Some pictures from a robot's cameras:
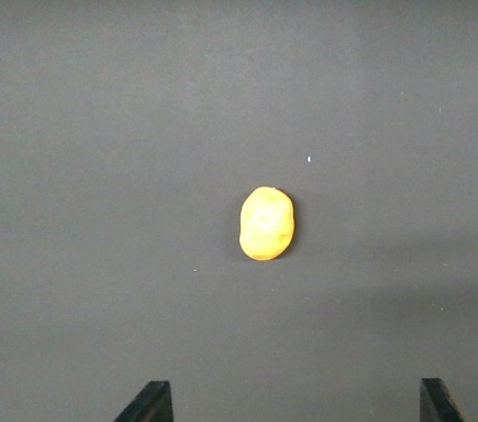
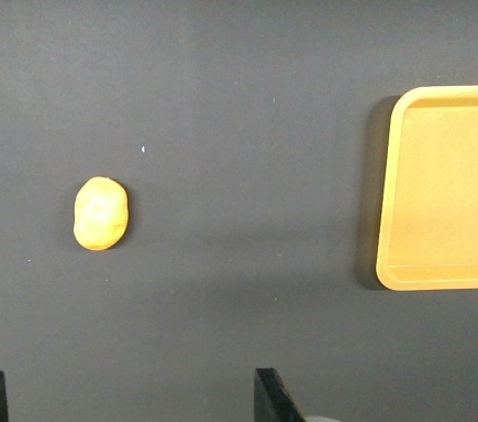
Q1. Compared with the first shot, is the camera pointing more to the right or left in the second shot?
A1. right

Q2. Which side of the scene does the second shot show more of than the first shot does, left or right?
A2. right

